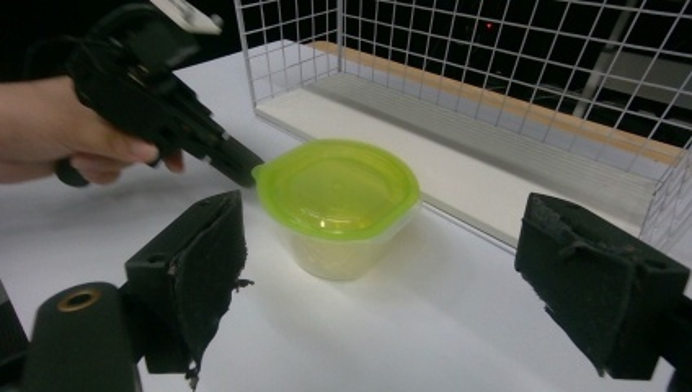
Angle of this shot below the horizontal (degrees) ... 41
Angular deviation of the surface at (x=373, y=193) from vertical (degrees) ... 89
